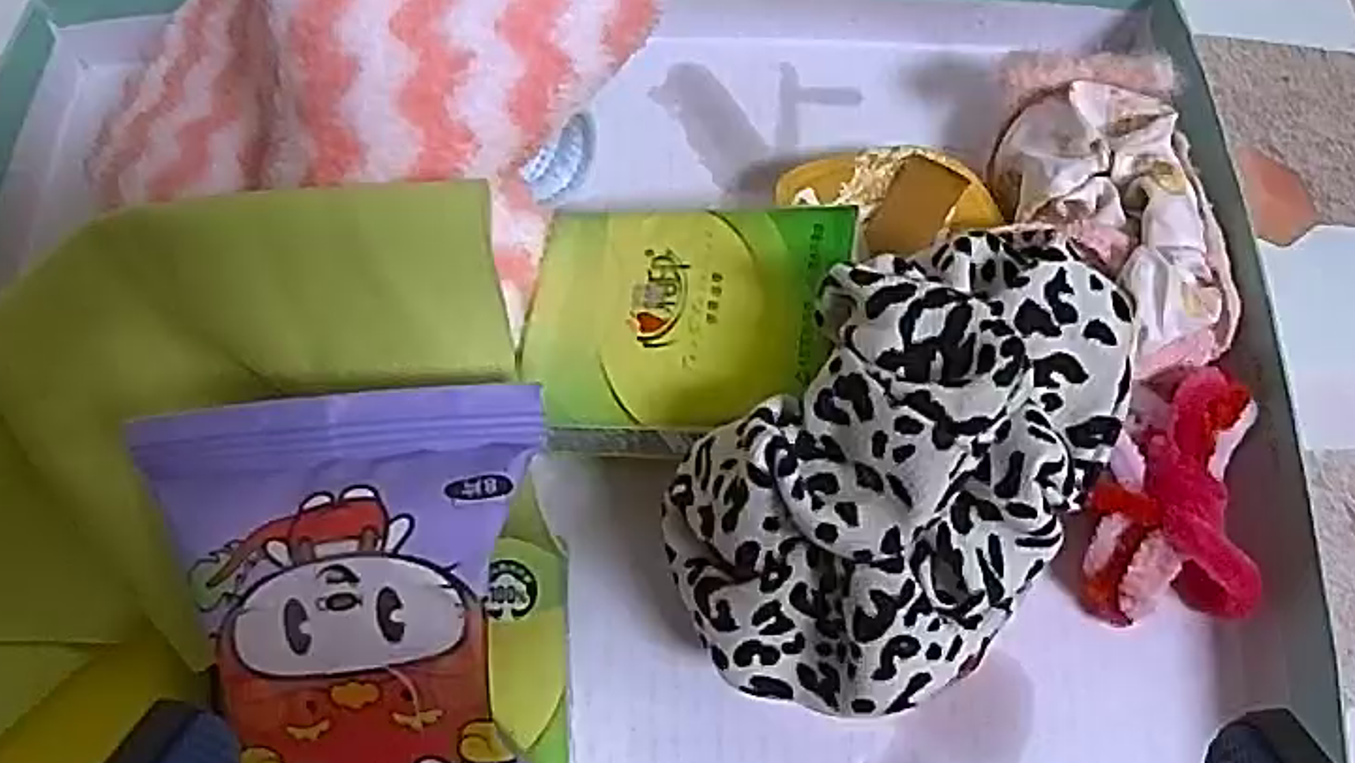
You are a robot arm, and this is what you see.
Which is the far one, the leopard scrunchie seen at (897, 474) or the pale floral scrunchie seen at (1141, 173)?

The pale floral scrunchie is farther.

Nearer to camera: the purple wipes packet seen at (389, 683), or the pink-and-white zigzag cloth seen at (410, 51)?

The purple wipes packet is closer.

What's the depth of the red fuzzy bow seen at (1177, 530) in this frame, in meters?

The red fuzzy bow seen at (1177, 530) sits about 0.208 m away.

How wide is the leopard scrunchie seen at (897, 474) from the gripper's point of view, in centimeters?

Probably around 5.0 cm.

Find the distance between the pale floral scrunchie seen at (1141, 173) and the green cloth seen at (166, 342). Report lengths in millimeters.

I'd say 193 mm.

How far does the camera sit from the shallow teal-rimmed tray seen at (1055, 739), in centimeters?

About 21.2 cm.

